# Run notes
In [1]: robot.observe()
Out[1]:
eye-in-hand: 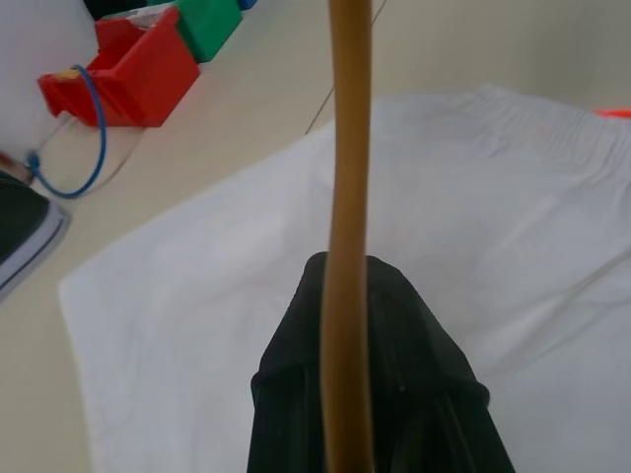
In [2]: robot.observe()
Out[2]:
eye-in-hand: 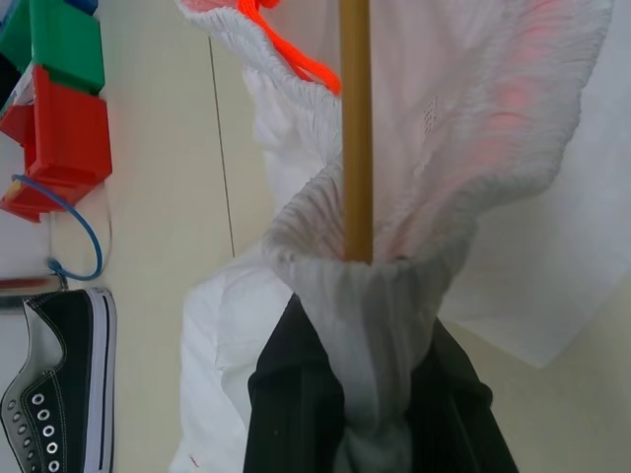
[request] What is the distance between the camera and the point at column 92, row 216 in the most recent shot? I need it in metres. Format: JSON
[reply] {"result_m": 0.46}
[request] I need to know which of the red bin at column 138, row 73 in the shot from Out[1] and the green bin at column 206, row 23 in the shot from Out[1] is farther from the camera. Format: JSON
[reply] {"result": "green bin"}
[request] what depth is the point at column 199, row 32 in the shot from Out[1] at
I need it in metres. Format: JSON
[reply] {"result_m": 0.46}
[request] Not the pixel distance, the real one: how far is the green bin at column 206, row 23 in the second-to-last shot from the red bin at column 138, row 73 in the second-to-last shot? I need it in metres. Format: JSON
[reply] {"result_m": 0.13}
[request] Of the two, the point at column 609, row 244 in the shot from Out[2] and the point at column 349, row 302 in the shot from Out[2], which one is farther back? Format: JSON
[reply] {"result": "point at column 609, row 244 in the shot from Out[2]"}
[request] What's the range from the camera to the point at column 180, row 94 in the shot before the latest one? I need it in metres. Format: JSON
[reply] {"result_m": 0.45}
